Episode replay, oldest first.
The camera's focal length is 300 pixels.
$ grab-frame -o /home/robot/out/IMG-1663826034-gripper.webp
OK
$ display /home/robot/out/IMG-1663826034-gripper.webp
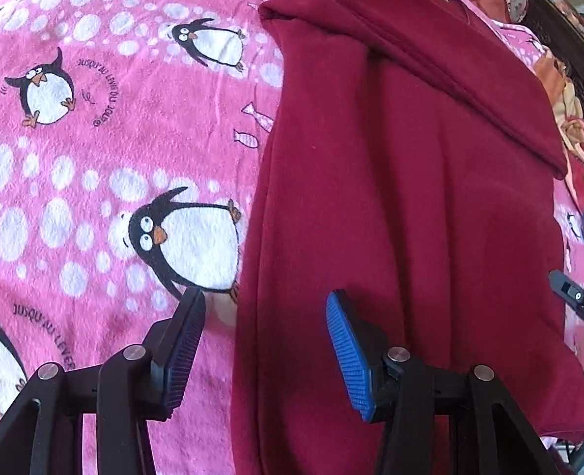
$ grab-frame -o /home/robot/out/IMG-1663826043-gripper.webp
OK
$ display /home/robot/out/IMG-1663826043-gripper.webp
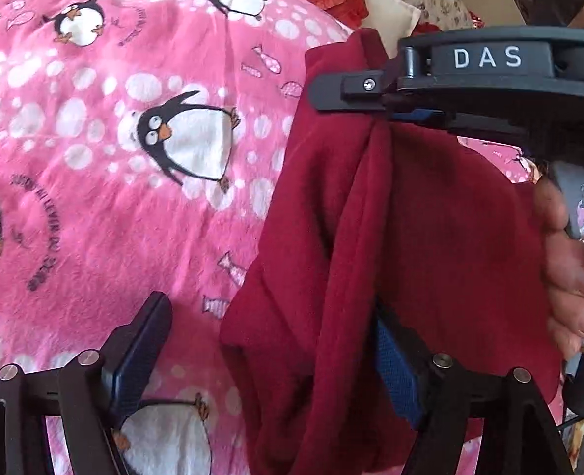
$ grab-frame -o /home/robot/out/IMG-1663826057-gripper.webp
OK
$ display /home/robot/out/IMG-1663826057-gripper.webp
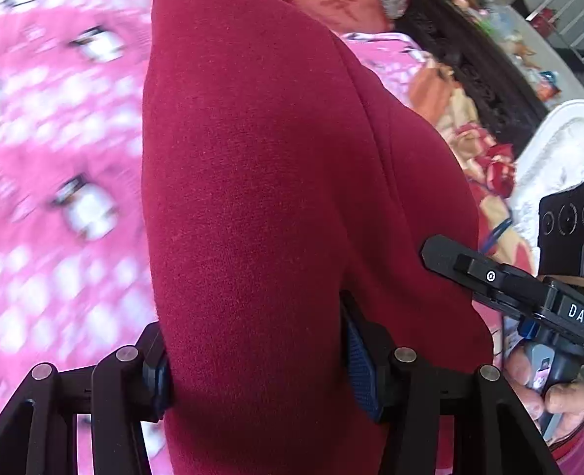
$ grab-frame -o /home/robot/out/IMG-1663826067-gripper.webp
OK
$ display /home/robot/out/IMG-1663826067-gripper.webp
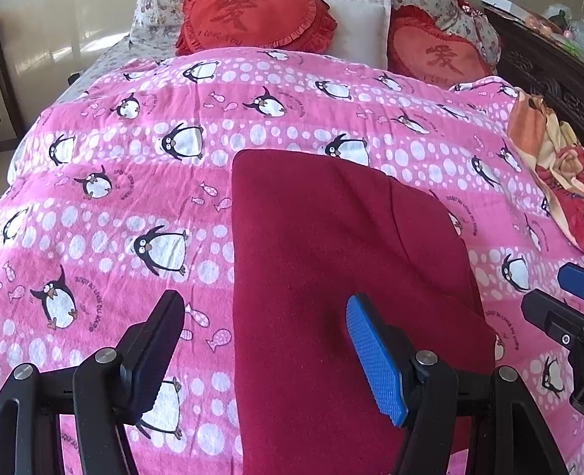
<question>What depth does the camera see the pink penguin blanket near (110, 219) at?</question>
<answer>10.2 inches</answer>
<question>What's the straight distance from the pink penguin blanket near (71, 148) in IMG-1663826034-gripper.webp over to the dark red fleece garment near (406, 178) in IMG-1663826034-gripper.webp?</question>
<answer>7.2 inches</answer>
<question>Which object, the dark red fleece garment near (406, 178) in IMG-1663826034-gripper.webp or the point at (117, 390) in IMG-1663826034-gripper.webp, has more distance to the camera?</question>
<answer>the dark red fleece garment near (406, 178) in IMG-1663826034-gripper.webp</answer>
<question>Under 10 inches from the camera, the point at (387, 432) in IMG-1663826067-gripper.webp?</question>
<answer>yes</answer>
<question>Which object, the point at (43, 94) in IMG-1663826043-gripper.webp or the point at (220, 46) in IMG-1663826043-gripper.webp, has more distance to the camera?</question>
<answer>the point at (220, 46) in IMG-1663826043-gripper.webp</answer>
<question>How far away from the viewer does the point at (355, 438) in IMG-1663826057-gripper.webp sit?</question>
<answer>3.4 inches</answer>
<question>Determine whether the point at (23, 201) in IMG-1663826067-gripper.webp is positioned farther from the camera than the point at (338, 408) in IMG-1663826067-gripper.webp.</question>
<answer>yes</answer>
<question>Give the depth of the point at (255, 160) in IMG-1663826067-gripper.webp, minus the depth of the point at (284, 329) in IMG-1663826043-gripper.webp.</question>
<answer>5.4 inches</answer>
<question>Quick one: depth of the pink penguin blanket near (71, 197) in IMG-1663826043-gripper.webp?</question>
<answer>3.9 inches</answer>
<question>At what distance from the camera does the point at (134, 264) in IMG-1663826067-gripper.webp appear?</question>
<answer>9.6 inches</answer>
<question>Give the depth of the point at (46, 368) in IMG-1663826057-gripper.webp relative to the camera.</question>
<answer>2.3 inches</answer>
